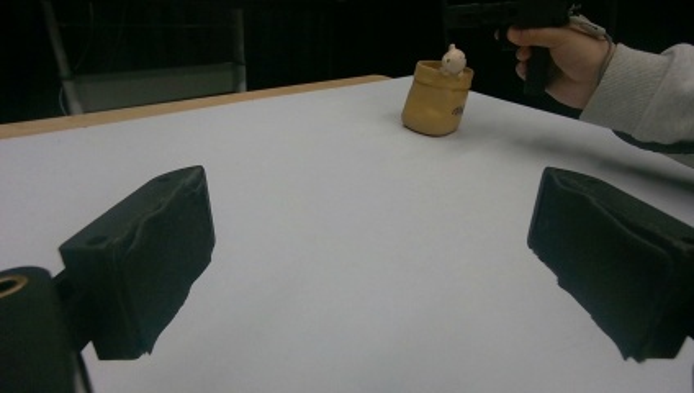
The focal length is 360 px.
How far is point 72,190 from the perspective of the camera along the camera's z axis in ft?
0.86

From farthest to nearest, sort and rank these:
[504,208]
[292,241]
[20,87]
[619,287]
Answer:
[20,87], [504,208], [292,241], [619,287]

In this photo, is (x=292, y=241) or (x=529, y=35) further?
(x=529, y=35)

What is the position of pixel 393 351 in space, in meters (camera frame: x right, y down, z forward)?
(0.023, 0.077, 0.176)

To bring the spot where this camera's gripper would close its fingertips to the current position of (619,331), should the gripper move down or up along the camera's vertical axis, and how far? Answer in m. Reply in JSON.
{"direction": "down", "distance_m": 0.033}

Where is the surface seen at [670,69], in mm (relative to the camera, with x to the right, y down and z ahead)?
(323, -127, 353)

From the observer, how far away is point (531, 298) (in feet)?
0.72

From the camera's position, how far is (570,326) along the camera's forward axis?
20.2 cm

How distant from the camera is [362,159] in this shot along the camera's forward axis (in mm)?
370

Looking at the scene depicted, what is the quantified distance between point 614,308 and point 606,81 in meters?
0.41

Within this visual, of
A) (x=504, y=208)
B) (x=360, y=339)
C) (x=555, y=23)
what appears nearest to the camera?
(x=360, y=339)

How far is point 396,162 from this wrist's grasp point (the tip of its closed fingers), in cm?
27.2

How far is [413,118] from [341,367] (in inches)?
13.58

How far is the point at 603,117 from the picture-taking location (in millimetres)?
396

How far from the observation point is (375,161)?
37.0 cm

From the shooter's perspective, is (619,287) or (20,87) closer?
(619,287)

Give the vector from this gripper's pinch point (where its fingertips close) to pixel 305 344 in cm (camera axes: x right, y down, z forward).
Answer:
(-2.5, 7.7, 6.6)

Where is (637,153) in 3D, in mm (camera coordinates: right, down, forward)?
(400, -60, 486)

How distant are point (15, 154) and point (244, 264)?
0.812ft

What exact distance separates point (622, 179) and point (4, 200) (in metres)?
0.57

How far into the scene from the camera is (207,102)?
1.713 ft

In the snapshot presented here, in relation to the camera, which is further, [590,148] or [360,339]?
[590,148]

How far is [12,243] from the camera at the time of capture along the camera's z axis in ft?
0.69

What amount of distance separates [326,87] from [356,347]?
0.57m

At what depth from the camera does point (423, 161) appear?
1.258 ft

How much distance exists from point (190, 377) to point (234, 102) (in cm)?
45.0

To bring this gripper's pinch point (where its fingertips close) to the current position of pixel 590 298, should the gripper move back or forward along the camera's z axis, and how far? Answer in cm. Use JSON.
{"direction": "back", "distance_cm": 2.7}
